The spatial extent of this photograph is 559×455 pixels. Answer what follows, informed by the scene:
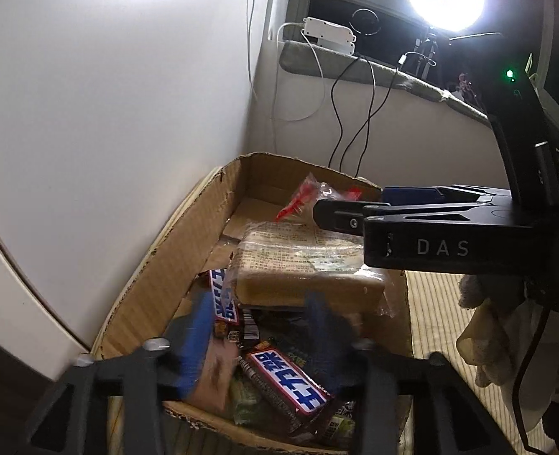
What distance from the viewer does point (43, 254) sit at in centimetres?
10.3

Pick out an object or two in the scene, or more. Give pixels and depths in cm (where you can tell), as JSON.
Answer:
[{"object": "pink candy", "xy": [215, 377], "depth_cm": 14.4}, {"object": "red snack bag", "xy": [307, 198]}, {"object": "open cardboard box", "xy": [165, 252], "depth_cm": 16.6}, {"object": "power strip", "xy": [329, 32], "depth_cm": 51.3}, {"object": "wrapped bread loaf", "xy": [299, 260], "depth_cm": 18.1}]

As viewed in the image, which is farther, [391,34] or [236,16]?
[391,34]

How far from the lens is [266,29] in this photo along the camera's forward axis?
47.8cm

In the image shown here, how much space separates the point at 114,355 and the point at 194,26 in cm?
30.4

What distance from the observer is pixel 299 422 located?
0.116 m

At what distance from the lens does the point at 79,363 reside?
5.6 cm

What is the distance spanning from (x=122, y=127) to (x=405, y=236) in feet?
0.647

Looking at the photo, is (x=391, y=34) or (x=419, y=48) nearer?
(x=419, y=48)

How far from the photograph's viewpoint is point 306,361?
0.547ft

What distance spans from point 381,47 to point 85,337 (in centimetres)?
216.0

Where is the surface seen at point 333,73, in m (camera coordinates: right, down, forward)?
(0.135, -0.363, 0.524)

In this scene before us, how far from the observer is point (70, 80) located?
0.090m

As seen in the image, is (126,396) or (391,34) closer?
(126,396)

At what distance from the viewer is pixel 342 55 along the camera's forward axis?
497 mm

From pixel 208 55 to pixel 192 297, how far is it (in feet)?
0.951

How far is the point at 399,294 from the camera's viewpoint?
0.174 meters

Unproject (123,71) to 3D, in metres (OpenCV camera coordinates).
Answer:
(-0.109, -0.113, 0.134)
